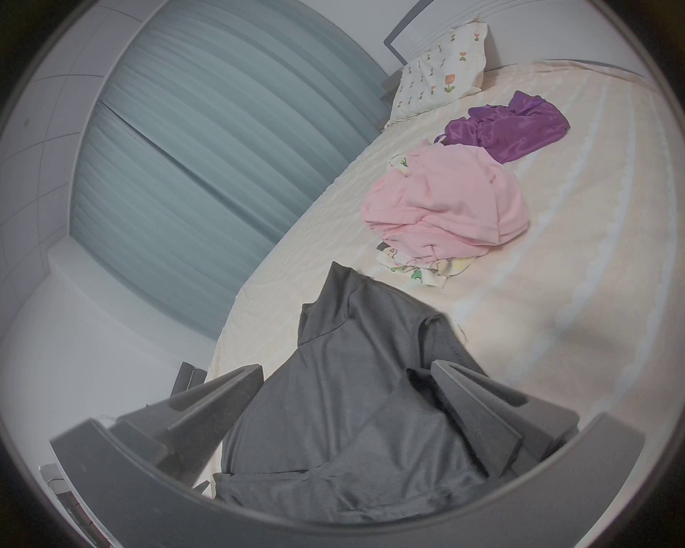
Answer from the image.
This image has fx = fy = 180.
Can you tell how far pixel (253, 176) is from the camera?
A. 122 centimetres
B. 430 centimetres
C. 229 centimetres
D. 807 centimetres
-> A
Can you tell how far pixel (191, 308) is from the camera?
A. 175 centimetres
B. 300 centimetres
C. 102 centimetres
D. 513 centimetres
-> A
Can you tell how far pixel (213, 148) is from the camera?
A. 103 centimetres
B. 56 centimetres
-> A
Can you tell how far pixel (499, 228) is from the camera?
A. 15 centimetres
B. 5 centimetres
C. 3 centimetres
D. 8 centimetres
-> A
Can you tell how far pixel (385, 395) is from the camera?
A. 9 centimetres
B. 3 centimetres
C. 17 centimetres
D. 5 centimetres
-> C
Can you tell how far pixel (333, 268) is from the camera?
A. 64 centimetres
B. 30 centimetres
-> B
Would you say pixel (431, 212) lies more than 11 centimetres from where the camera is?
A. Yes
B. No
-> A
